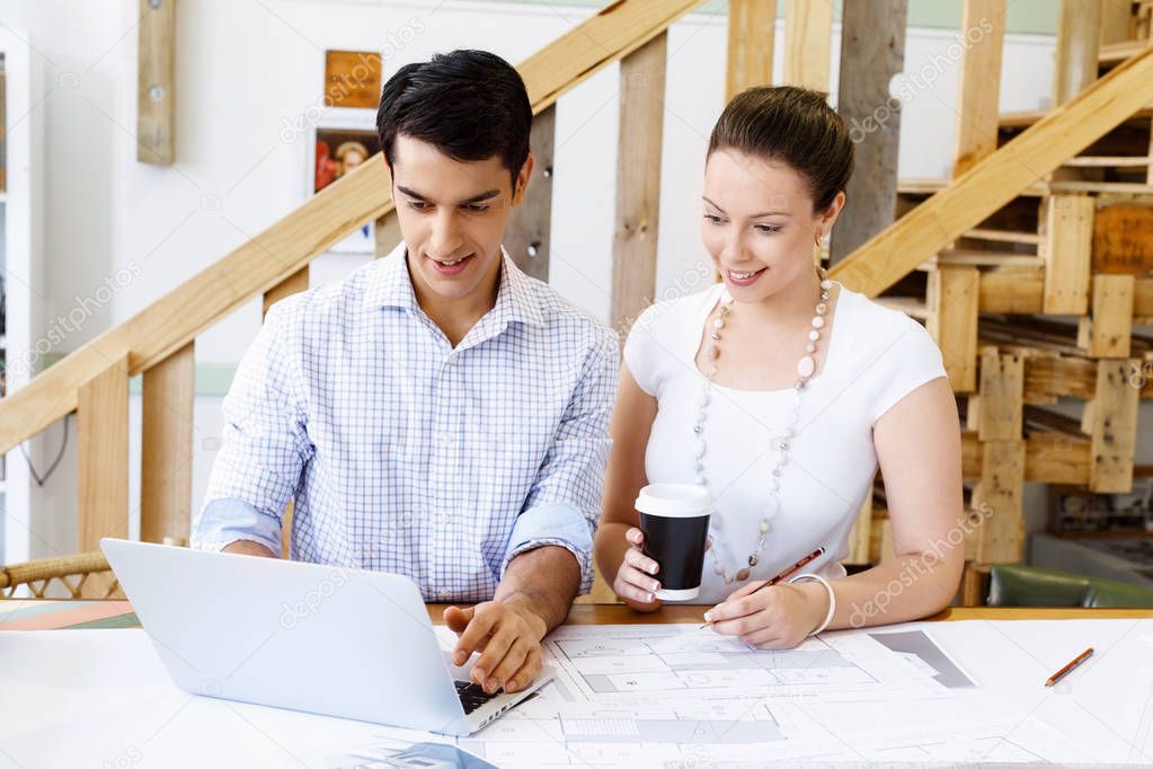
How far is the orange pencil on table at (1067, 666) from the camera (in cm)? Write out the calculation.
Edges: (1045, 686), (1094, 649)
Actual span: about 7.1 cm
Span in the image = sqrt((1094 - 1045)^2 + (686 - 649)^2) = 61 px
Focal length: about 1190 px
Distance = focal length * actual span / span in the image = 1190 * 7.1 / 61 = 138.5 cm
